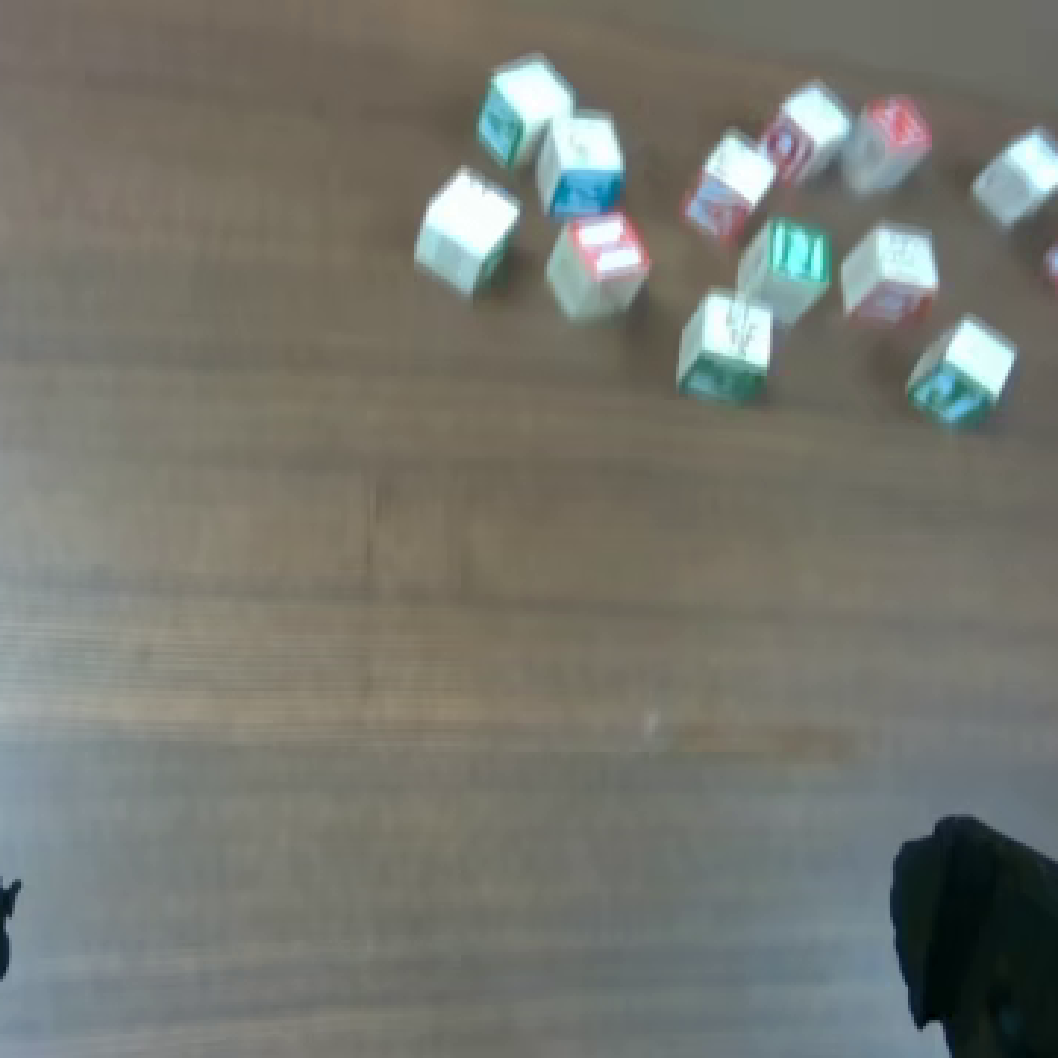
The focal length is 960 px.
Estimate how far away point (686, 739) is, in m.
0.35
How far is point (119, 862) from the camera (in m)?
0.29
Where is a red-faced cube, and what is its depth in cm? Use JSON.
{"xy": [889, 145], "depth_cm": 47.7}
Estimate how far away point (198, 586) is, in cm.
33.2
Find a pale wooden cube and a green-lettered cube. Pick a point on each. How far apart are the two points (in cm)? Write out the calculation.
Pale wooden cube: at (471, 218), depth ~ 39.0 cm
Green-lettered cube: at (962, 371), depth ~ 42.3 cm
Gap across the image ~ 22.6 cm
Depth gap = 42.3 - 39.0 = 3.3 cm
Straight-line distance = sqrt(gap across the image**2 + depth gap**2) = sqrt(22.6**2 + 3.3**2) = 22.8 cm
